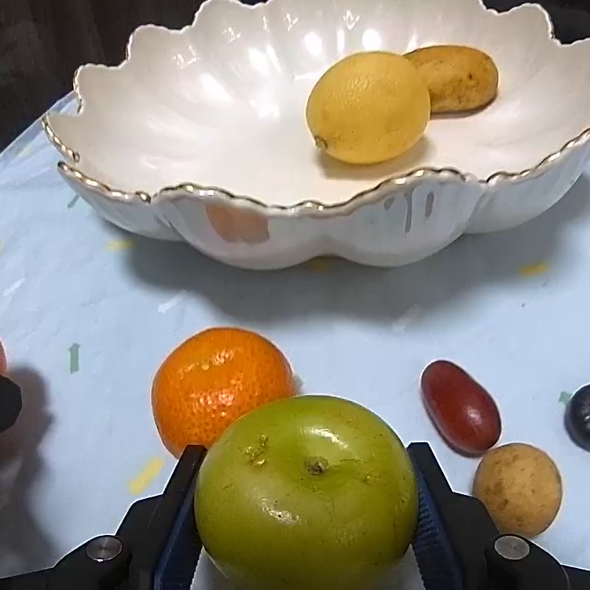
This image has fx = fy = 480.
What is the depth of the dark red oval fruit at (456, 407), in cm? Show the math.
Actual span ≈ 1.9 cm
Edge pixels: (434, 423), (485, 389)
Apparent span = √((485 − 434)² + (423 − 389)²) = 61 px
Depth = focal length × actual span / apparent span = 480 × 1.9 / 61 = 15.0 cm
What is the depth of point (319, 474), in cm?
8.7
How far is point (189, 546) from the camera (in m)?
0.09
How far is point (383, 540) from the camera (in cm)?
8.3
